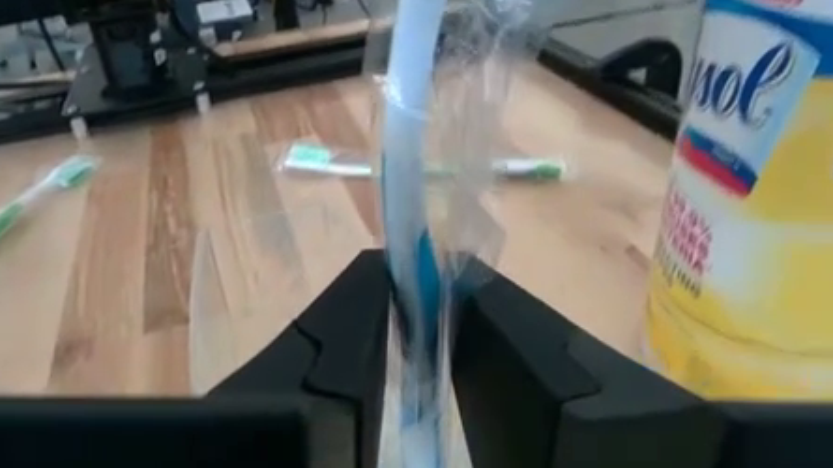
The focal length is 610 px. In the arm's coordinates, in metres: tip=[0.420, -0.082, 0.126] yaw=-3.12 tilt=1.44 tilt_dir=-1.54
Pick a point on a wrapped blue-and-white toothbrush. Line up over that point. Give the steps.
Wrapped blue-and-white toothbrush: pixel (418, 113)
Where the gripper would land: (416, 274)
Gap right in the image ≈ 0.002 m
Gap up in the image ≈ -0.010 m (measured in the arm's xy plane; from this camera angle, the point appears above the landing spot)
Image right, in the arm's axes = (cos(yaw), sin(yaw)) = (cos(-3.12), sin(-3.12)) = (-1.000, -0.022)
Image up, in the arm's axes = (-sin(yaw), cos(yaw)) = (0.022, -1.000)
Move = gap right × image right + gap up × image up = 0.002 × (-1.000, -0.022) + (-0.010) × (0.022, -1.000) = (-0.002, 0.010) m
Target = tip + move = (0.420, -0.082) + (-0.002, 0.010) = (0.418, -0.072) m
Length of the move = √((-0.002)² + 0.010²) = 0.010 m
Lined up to begin with (within 0.02 m)? 0.010 < 0.02, so yes
